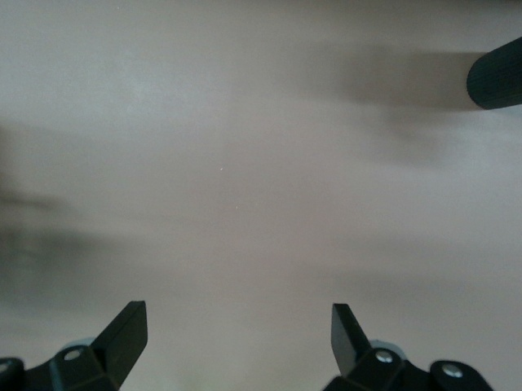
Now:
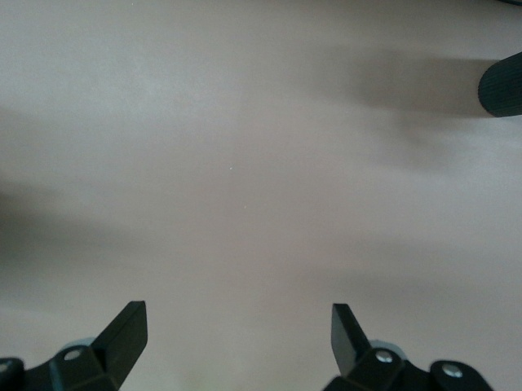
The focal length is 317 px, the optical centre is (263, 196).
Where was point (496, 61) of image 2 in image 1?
[483, 53]
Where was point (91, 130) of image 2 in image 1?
[81, 135]
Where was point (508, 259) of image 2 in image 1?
[503, 252]
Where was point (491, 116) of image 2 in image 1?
[480, 108]
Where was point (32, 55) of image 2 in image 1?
[19, 62]
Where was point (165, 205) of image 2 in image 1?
[157, 208]
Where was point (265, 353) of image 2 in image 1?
[262, 353]
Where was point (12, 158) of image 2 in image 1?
[3, 165]
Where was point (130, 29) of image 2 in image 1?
[116, 33]
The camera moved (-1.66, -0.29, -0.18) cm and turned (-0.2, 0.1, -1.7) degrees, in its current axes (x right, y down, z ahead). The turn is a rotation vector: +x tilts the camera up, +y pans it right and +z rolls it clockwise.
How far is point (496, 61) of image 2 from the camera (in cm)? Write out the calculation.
Match in image 1: (483, 53)
Lens distortion: small
Corrected for the turn = (483, 53) rotated by (0.2, -0.1, 1.7) degrees = (487, 58)
Disparity in x = 487 - 496 = -9 px, too small to triangulate
Depth ≈ 53.2 cm
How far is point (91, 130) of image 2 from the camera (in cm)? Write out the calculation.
Match in image 1: (81, 135)
Lens distortion: small
Corrected for the turn = (81, 135) rotated by (0.2, -0.1, 1.7) degrees = (82, 128)
Disparity in x = 82 - 91 = -9 px, too small to triangulate
Depth ≈ 57.8 cm
